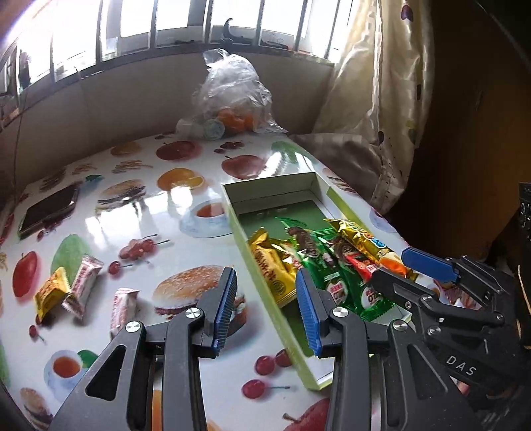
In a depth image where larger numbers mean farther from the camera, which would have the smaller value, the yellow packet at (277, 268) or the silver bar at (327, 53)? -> The yellow packet
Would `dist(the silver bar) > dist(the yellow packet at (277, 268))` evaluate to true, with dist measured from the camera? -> Yes
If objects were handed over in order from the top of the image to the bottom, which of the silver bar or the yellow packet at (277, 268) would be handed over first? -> The silver bar
